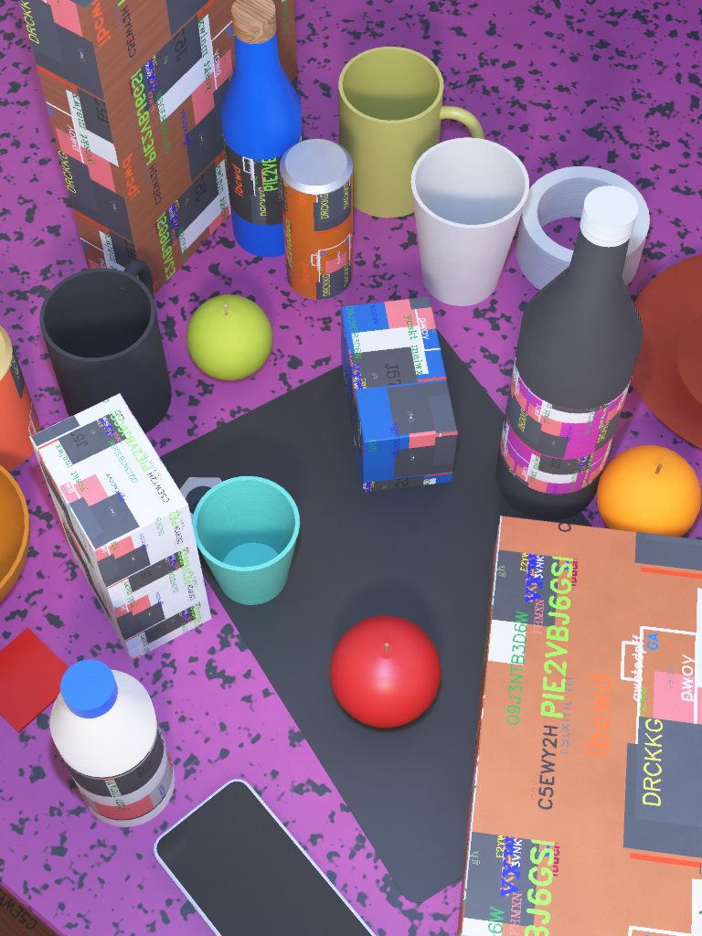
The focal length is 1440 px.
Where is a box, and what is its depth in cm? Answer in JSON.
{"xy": [124, 524], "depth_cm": 85.2}
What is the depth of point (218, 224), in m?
1.177
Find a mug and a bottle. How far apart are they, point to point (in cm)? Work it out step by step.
Mug: at (106, 329), depth ≈ 108.4 cm
Bottle: at (258, 129), depth ≈ 104.0 cm
Gap across the image ≈ 18.3 cm
Depth gap = 108.4 - 104.0 = 4.4 cm
Total distance = sqrt(gap across the image^2 + depth gap^2) = sqrt(18.3^2 + 4.4^2) = 18.8 cm
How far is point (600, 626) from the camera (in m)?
0.942
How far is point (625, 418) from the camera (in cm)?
108.7
